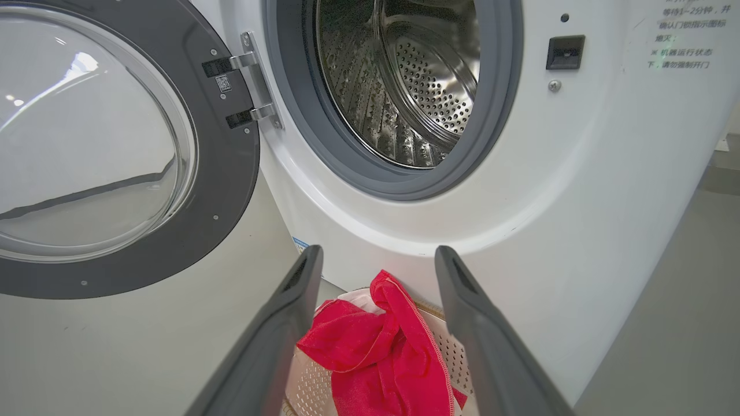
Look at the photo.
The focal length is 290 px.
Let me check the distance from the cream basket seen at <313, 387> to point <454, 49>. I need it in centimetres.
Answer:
About 64.8 centimetres.
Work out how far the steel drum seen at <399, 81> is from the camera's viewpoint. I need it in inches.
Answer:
About 24.5 inches.
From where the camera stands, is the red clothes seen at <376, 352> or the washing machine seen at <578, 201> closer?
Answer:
The washing machine.
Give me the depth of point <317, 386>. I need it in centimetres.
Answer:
About 42.5 centimetres.
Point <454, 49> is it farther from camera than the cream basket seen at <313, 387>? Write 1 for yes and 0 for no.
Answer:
1
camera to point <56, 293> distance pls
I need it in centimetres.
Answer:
About 38.8 centimetres.
